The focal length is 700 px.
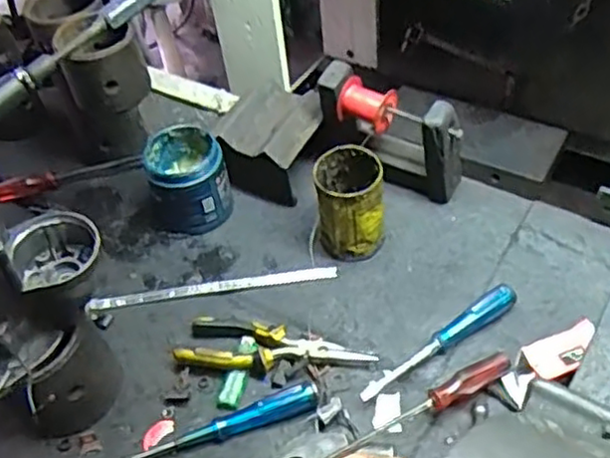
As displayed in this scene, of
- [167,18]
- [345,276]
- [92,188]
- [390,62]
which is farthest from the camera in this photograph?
[167,18]

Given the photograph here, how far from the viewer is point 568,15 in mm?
1099

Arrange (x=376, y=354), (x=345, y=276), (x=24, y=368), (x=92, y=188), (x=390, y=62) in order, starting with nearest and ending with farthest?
(x=24, y=368) → (x=376, y=354) → (x=345, y=276) → (x=92, y=188) → (x=390, y=62)

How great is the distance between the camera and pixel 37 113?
98.6 centimetres

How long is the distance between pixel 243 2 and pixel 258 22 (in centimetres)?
3.8

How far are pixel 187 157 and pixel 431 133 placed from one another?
1.017 feet

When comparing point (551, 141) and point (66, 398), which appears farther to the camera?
point (551, 141)

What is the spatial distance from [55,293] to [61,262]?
74 mm

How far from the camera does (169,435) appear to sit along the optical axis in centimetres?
69.3

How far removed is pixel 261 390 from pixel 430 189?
30.6cm

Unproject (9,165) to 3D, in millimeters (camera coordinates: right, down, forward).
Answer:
(-431, -92, 1020)

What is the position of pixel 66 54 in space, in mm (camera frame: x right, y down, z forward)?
(-250, -183, 731)

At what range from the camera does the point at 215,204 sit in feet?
2.752

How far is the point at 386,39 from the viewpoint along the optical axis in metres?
1.592

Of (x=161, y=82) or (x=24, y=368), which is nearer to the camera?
(x=24, y=368)

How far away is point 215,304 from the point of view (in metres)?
0.801

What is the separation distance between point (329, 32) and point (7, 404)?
937 millimetres

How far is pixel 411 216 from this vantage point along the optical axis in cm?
84.4

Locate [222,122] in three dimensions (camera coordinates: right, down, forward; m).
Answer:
(-0.103, -0.133, 0.873)

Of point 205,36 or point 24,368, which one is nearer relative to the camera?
point 24,368

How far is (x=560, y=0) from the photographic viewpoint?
105.4 centimetres

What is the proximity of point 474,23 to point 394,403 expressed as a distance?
1061mm

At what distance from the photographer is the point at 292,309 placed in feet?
2.538
